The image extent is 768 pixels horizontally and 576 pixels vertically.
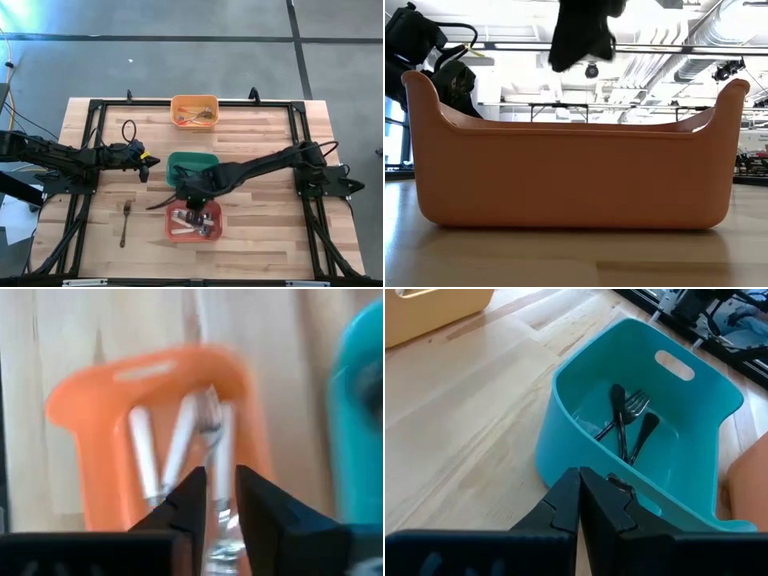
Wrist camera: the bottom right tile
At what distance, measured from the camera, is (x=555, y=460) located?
0.16 metres

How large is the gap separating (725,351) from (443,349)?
1.847 ft

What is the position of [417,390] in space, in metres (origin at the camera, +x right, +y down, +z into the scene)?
(-0.128, -0.034, 0.198)

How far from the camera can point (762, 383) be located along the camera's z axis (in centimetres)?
58.1

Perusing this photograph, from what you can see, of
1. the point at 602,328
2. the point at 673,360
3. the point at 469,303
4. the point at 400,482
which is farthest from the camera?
the point at 673,360

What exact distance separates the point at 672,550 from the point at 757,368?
670 millimetres

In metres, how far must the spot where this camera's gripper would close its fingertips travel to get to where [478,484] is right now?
0.10

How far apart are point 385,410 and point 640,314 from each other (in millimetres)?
519

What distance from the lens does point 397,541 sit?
32 millimetres

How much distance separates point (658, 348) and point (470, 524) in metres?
0.26

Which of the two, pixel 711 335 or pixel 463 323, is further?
pixel 711 335

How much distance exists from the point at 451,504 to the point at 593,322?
0.37m

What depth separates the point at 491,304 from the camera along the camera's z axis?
0.33 meters

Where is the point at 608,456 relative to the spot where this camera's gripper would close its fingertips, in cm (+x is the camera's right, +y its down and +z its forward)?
(1.4, -0.8, 2.1)

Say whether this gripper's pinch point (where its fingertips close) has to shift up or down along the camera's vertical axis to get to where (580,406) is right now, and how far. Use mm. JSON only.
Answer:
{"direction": "up", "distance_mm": 47}

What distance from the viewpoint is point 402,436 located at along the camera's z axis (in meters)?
0.17

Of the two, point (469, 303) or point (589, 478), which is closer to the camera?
point (589, 478)

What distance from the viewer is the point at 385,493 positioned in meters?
0.14

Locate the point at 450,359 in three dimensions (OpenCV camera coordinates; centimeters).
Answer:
(-11.9, -7.0, 23.6)

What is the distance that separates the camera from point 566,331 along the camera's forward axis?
0.37 m

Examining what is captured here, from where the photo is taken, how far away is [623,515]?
2.61 inches

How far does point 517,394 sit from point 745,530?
0.657 ft

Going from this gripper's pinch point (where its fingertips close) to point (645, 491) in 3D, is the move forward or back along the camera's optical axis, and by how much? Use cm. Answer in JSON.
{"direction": "forward", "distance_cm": 2.4}

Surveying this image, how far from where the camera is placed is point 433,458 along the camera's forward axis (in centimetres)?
17.0

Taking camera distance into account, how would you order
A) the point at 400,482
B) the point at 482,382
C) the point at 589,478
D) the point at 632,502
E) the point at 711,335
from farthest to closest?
the point at 711,335
the point at 482,382
the point at 400,482
the point at 589,478
the point at 632,502

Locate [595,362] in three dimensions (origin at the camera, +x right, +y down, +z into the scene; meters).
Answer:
(0.020, -0.074, 0.278)
